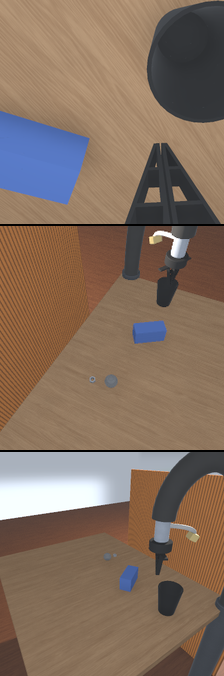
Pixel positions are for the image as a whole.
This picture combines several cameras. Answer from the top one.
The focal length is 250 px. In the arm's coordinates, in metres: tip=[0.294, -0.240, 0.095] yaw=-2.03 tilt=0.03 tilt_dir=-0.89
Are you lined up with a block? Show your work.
Block: pixel (26, 156)
Spot straight below the gripper: (148, 75)
Offset right in the image ≈ -0.127 m
Offset up in the image ≈ -0.057 m
Image right, in the arm's axes = (cos(yaw), sin(yaw)) = (cos(-2.03), sin(-2.03)) = (-0.443, -0.896)
Image up, in the arm's axes = (-sin(yaw), cos(yaw)) = (0.896, -0.443)
Move = offset right × image right + offset up × image up = -0.127 × (-0.443, -0.896) + (-0.057) × (0.896, -0.443) = (0.005, 0.139) m
Target = tip + move = (0.294, -0.240) + (0.005, 0.139) = (0.299, -0.101) m
Length of the move = √(0.005² + 0.139²) = 0.139 m
Lined up (within 0.02 m)? 0.139 ≥ 0.02, so no
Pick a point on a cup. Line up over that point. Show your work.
Cup: pixel (209, 60)
Spot straight below the gripper: (148, 75)
Offset right in the image ≈ 0.060 m
Offset up in the image ≈ 0.023 m
Image right, in the arm's axes = (cos(yaw), sin(yaw)) = (cos(-2.03), sin(-2.03)) = (-0.443, -0.896)
Image up, in the arm's axes = (-sin(yaw), cos(yaw)) = (0.896, -0.443)
Move = offset right × image right + offset up × image up = 0.060 × (-0.443, -0.896) + 0.023 × (0.896, -0.443) = (-0.006, -0.064) m
Target = tip + move = (0.294, -0.240) + (-0.006, -0.064) = (0.288, -0.304) m
Length of the move = √((-0.006)² + (-0.064)²) = 0.064 m
Lined up before the move (within 0.02 m)? 0.064 ≥ 0.02, so no
